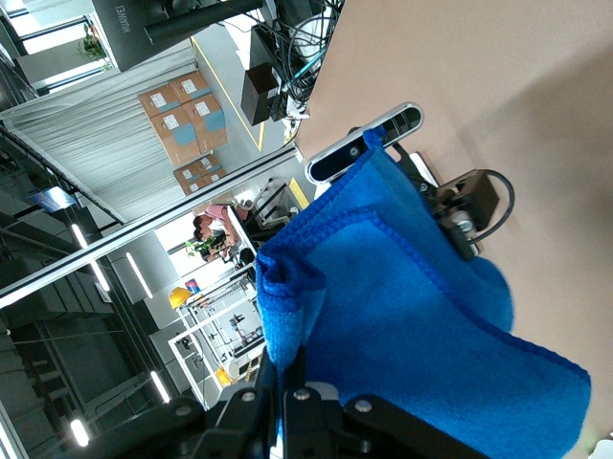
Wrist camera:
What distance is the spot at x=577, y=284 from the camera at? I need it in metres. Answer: ~0.553 metres
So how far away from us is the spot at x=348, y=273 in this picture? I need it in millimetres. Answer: ~170 millimetres
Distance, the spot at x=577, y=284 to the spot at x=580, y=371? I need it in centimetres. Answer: ~48.0 centimetres
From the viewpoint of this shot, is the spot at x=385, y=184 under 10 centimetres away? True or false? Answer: false
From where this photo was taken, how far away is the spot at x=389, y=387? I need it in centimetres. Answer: ~15.7 centimetres
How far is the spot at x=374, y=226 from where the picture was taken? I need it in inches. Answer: ~7.0 inches
